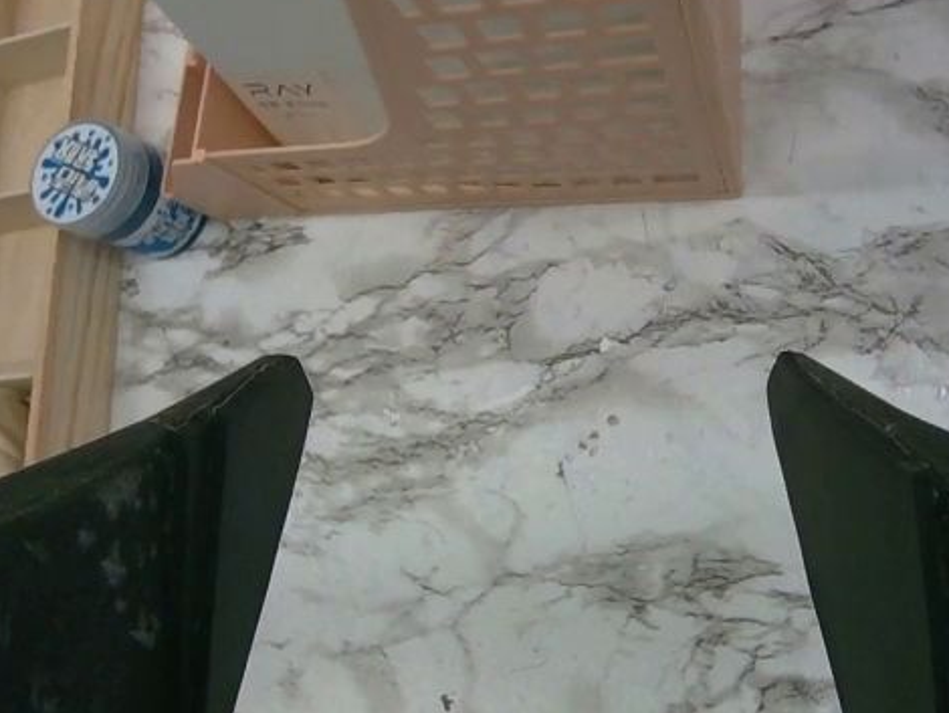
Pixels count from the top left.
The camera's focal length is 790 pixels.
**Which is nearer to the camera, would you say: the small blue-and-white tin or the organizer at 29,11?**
small blue-and-white tin

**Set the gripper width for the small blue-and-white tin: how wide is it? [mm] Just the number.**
58

